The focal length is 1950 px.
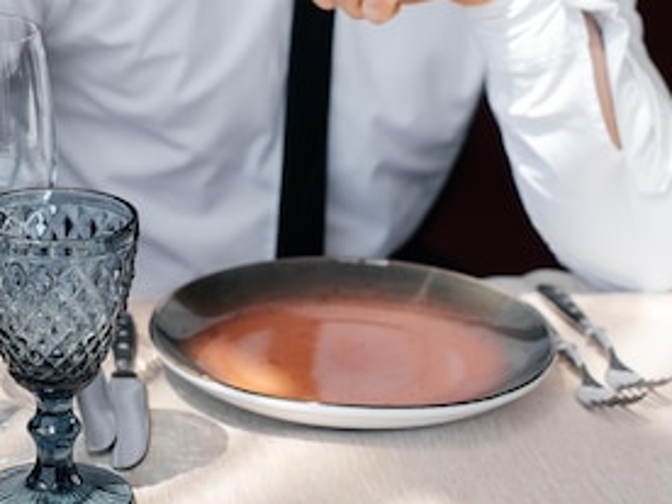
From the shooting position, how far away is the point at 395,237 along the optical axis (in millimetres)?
1901

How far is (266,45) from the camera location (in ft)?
5.86

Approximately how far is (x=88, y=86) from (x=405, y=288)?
607 mm

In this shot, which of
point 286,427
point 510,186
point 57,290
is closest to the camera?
point 57,290

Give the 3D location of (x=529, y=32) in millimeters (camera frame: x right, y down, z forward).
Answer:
(150, -170, 1524)

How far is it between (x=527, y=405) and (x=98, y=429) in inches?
10.2

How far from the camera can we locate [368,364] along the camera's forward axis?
1.18 m

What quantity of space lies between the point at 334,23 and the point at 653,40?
59cm

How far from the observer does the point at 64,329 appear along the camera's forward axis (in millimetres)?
949

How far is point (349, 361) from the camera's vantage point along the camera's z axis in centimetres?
118

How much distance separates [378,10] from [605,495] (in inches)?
15.4

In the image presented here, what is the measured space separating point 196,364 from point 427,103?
0.74 meters

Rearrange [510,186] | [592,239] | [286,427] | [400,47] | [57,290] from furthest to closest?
[510,186]
[400,47]
[592,239]
[286,427]
[57,290]

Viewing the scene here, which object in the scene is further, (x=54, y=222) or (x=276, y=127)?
(x=276, y=127)

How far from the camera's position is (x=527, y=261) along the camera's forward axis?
2335 millimetres

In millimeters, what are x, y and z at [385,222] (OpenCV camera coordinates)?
(47, -28, 1873)

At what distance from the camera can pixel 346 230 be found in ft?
6.13

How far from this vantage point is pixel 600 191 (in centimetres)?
156

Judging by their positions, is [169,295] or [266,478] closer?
[266,478]

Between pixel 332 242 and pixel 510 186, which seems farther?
pixel 510 186

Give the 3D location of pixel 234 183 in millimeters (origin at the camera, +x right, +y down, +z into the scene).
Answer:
(-95, -64, 1837)

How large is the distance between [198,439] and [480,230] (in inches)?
51.3

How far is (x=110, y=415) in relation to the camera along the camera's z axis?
1.07 metres
